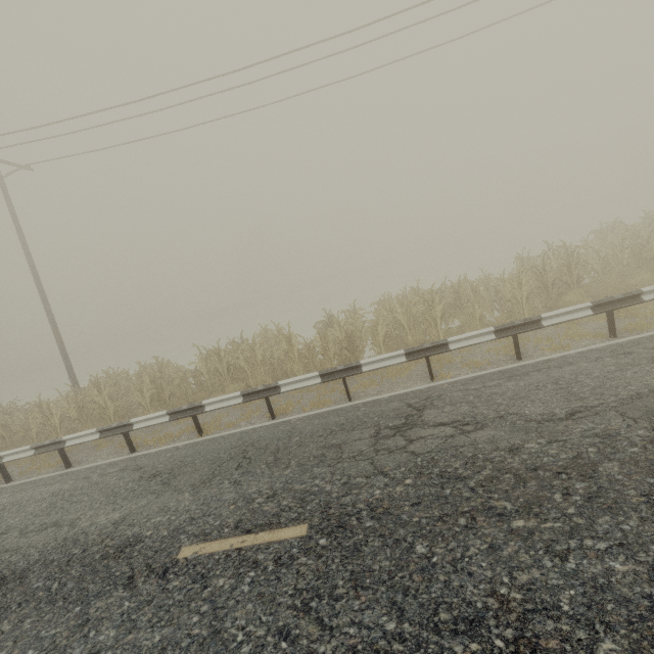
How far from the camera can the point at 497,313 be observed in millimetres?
12758

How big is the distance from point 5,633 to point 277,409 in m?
5.46

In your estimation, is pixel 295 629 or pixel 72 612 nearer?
pixel 295 629

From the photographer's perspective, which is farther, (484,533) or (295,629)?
(484,533)

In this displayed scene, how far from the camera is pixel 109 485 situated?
686cm

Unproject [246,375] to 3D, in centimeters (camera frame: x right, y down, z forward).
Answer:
(-278, 168, 1133)

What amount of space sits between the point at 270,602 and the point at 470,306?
8685 millimetres

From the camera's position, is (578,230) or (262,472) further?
(578,230)

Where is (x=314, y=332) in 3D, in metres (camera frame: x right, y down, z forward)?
(-0.79, 0.35, 20.16)

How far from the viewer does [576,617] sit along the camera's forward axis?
2473 mm

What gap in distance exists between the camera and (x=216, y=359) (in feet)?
36.3

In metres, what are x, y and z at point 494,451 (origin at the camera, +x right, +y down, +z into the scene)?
(2.29, 1.70, 4.48)

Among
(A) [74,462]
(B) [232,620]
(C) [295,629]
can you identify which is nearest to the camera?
(C) [295,629]

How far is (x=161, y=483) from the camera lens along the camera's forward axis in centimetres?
628

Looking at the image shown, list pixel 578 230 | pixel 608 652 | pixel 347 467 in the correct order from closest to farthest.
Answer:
pixel 608 652, pixel 347 467, pixel 578 230

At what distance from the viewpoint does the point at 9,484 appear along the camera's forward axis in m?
8.77

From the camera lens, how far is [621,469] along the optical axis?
3.60m

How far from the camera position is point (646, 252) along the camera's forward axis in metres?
10.6

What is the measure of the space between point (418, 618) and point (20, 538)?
703 cm

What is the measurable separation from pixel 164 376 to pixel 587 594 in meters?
12.8

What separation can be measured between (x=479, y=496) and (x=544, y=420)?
6.04 ft

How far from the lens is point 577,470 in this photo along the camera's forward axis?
375 centimetres
